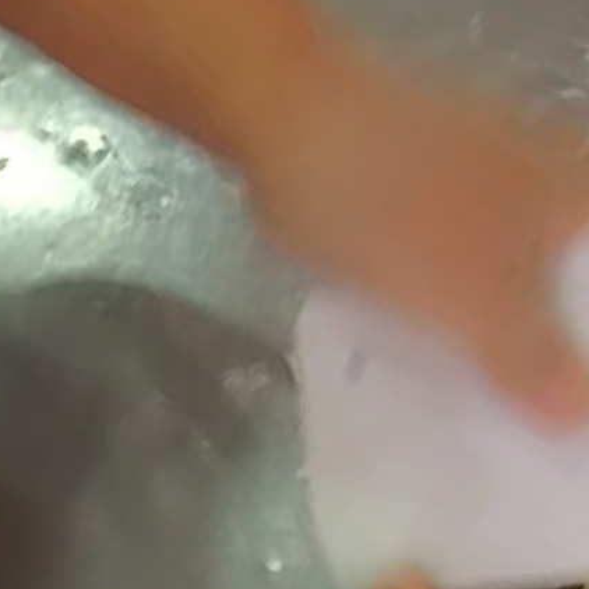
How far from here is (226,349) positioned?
454 millimetres

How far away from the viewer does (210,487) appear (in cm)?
43.1

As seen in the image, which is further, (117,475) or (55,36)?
(117,475)

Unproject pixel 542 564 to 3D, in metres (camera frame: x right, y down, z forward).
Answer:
(0.072, 0.078, 0.314)

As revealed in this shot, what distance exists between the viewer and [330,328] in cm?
31.4

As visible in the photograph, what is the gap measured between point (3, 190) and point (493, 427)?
28.6 cm

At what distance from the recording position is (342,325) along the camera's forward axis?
1.023ft

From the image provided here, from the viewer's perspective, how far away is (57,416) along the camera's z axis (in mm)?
449

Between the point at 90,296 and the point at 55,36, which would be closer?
the point at 55,36

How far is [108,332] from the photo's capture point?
45.9 cm

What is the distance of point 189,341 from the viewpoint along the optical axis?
0.455 metres

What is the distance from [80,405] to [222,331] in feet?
0.211

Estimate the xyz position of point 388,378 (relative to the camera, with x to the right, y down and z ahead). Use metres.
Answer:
(0.027, 0.024, 0.312)

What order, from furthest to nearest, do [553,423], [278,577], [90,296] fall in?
[90,296], [278,577], [553,423]

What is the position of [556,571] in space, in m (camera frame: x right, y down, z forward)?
(0.076, 0.080, 0.313)

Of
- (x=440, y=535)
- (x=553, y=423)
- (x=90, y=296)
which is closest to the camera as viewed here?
(x=553, y=423)

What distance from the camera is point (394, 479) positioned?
0.324 metres

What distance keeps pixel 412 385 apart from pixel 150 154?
0.753 ft

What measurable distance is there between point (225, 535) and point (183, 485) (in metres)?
0.026

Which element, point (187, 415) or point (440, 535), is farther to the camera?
point (187, 415)

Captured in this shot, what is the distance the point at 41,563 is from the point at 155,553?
0.044m

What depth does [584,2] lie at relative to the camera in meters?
0.524

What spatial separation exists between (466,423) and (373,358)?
0.105 ft
